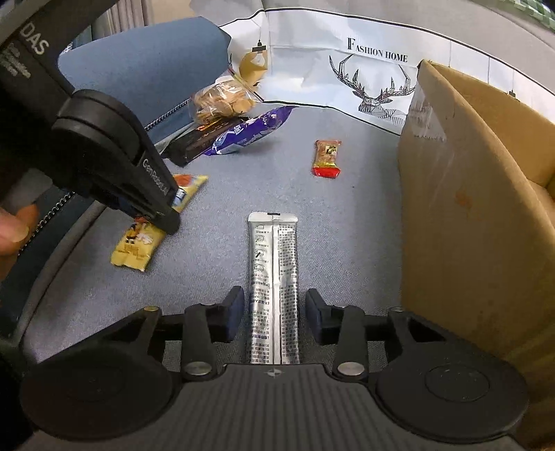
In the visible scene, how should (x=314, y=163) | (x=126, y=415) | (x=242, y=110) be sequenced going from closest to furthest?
(x=126, y=415), (x=314, y=163), (x=242, y=110)

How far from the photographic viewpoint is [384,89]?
16.68 inches

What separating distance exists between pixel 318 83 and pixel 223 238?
0.41 m

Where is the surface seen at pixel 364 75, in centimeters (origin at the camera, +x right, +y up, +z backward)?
(18.0, 31.6, -42.9)

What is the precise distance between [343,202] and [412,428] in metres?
0.22

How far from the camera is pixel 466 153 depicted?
10.7cm

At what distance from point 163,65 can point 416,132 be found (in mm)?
317

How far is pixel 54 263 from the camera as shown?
178 mm

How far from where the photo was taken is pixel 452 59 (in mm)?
343

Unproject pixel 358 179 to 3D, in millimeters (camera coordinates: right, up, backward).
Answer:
(88, 57, -262)

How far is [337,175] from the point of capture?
26.1 centimetres

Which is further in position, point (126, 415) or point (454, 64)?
point (454, 64)

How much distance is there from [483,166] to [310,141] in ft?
0.79

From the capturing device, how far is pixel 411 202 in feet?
0.67

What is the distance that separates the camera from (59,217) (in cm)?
18.6

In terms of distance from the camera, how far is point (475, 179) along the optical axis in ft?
0.31

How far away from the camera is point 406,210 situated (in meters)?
0.22

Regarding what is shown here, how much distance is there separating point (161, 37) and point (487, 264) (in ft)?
1.39

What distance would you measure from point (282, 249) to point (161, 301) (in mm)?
94

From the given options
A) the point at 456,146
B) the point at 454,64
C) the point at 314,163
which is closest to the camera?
the point at 456,146

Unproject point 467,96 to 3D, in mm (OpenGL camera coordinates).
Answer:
(236, 166, -219)

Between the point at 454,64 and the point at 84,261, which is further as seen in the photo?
the point at 454,64

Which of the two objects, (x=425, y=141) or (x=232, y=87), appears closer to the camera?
(x=425, y=141)
